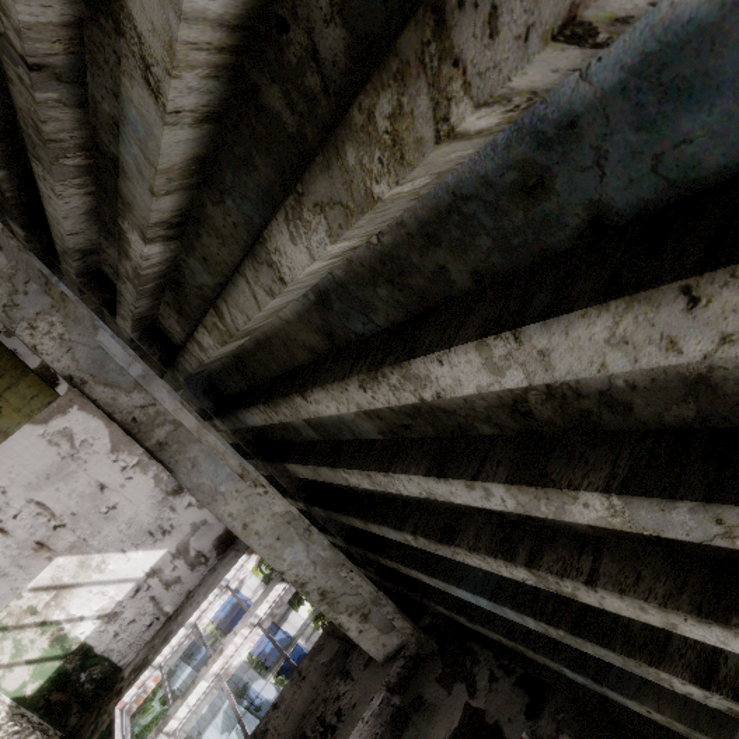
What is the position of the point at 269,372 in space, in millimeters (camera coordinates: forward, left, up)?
(2549, 575, -21)

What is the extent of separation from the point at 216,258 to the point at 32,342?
66.5 inches

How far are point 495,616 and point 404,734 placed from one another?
4.30ft

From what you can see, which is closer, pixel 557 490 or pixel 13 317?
pixel 557 490

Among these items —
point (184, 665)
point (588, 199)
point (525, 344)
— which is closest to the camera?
point (588, 199)

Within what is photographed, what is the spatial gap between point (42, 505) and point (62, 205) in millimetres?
1708

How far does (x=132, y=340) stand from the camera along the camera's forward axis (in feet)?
11.7

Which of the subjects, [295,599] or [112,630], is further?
[295,599]

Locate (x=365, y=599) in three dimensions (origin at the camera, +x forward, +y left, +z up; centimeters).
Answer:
(350, 4, -184)

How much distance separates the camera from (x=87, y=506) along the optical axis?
104 inches

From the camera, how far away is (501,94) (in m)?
0.68

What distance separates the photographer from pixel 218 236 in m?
1.81

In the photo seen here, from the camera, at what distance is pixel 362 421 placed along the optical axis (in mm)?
2219

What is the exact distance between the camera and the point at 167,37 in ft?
3.21

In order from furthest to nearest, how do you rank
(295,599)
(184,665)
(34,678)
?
(295,599)
(184,665)
(34,678)

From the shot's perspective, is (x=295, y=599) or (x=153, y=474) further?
(x=295, y=599)

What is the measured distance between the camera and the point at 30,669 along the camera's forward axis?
22.8 feet

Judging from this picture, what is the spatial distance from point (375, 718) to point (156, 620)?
640 cm

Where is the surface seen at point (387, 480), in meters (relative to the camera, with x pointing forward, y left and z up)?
(2.08, -0.08, -0.52)

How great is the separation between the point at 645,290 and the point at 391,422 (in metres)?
1.38

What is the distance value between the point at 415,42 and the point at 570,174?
0.36m

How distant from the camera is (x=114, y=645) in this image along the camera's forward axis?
24.8 feet

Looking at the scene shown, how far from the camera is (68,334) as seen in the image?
2790 mm
